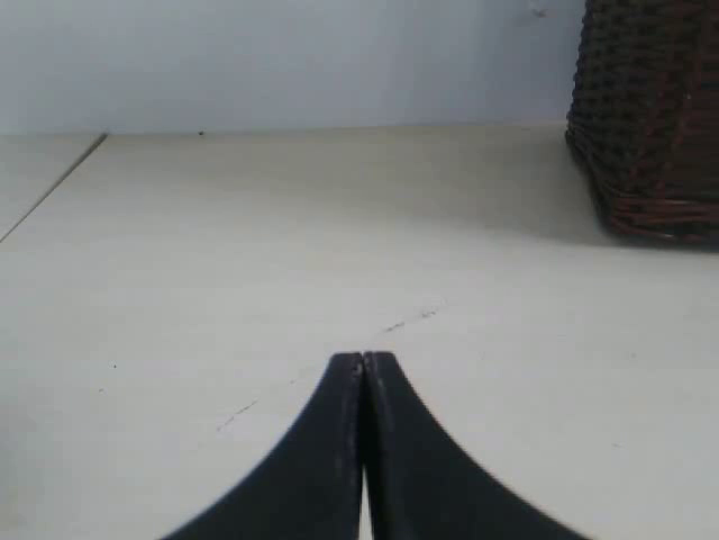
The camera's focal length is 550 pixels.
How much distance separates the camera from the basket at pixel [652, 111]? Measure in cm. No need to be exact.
~39cm.

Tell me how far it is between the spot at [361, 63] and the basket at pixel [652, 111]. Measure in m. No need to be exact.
~0.34m.

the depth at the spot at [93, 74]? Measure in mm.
~673mm.

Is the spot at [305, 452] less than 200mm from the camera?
Yes.

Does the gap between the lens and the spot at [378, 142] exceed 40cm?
Yes.

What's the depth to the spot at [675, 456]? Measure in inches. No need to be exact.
~11in.

